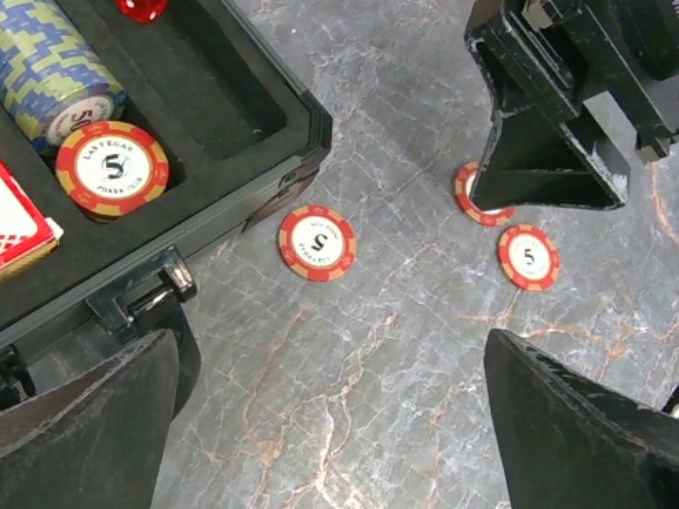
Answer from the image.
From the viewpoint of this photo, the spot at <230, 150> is 26 cm away.
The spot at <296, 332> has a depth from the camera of 28 cm.
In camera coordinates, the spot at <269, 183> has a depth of 24 cm.
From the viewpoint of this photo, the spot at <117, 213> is 22 cm away.
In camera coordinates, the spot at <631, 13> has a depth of 20 cm.
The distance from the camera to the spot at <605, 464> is 8 cm.
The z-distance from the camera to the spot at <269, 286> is 28 cm.
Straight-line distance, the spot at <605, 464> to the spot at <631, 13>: 18 cm.
